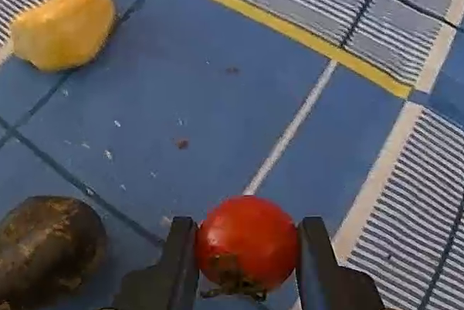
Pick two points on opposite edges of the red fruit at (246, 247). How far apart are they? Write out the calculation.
Physical size: about 2.5 cm
Endpoints: (246, 195), (246, 294)
Apparent size = 294 - 195 = 99 px
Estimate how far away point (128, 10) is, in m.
0.220
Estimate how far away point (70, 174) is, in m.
0.175
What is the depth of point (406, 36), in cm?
21.4
